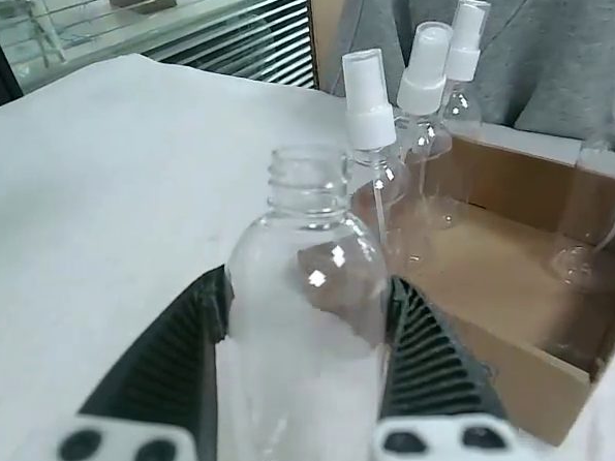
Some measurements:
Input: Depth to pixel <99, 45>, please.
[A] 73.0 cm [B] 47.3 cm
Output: A
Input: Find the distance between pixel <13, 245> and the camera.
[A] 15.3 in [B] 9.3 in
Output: A
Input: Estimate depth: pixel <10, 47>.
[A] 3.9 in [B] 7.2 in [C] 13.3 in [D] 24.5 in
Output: D
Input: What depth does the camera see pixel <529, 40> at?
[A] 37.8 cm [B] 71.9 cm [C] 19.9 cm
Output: A
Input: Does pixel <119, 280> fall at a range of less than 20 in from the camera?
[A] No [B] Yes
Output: B
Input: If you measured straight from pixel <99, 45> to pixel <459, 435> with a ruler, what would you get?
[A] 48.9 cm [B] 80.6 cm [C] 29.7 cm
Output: B
